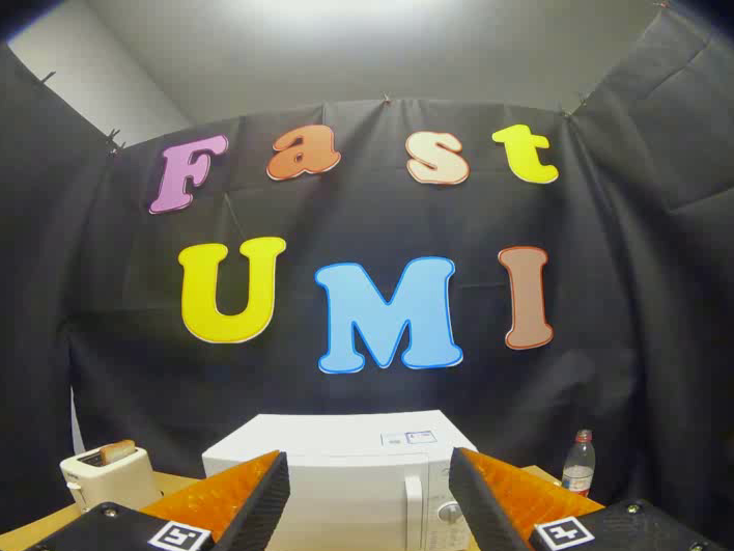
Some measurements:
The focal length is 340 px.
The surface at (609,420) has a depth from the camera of 633 millimeters.
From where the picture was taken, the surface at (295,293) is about 842 millimeters away.
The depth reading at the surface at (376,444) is 437 millimeters.
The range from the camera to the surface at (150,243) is 862 millimeters.
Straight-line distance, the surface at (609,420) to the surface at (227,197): 1270 millimeters.
